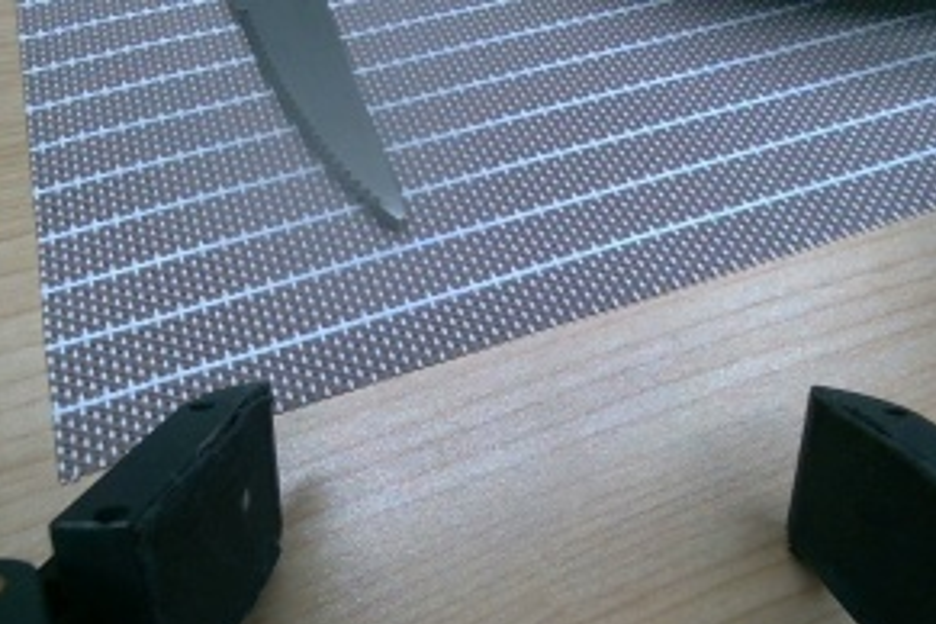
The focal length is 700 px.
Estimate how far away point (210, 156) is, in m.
0.138
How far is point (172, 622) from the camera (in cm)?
6.6
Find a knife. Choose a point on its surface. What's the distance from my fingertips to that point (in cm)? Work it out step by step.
Where the fingertips would meet: pixel (528, 434), depth ≈ 11.4 cm
Knife: pixel (294, 36), depth ≈ 15.4 cm
Ahead = object depth - fingertip depth = 15.4 - 11.4 = 4.0 cm
Right of the fingertips ≈ -4.8 cm
Down from the fingertips ≈ -8.5 cm
Total distance = √(ahead² + right² + down²) = √(4.0² + (-4.8)² + (-8.5)²) = 10.5 cm
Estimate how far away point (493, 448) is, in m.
0.108
